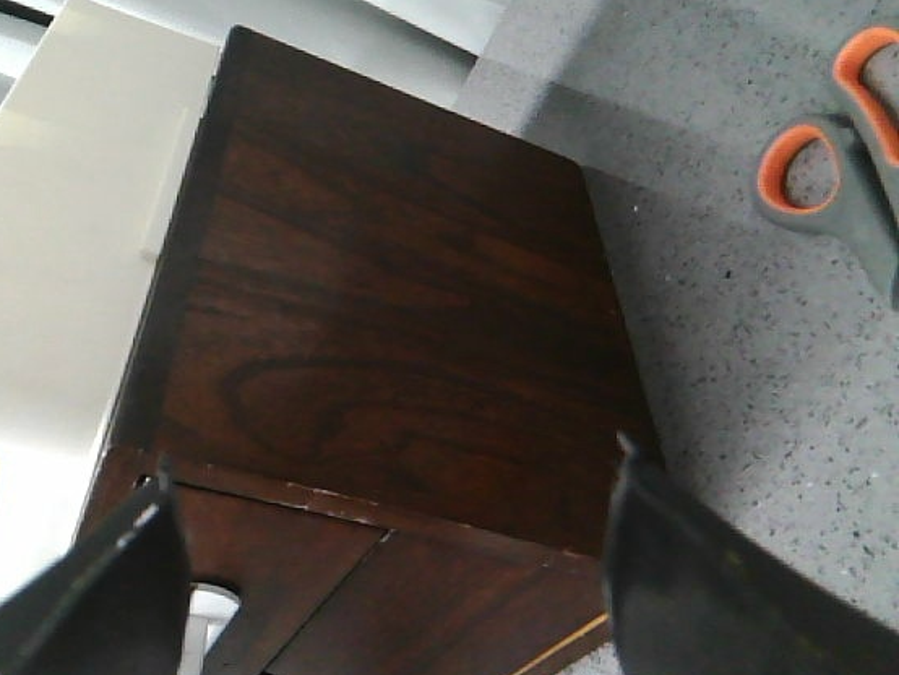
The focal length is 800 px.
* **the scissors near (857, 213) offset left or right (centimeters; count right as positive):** +15.0
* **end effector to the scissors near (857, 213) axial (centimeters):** 15.6
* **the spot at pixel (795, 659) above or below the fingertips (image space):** below
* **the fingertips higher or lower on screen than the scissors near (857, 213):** lower
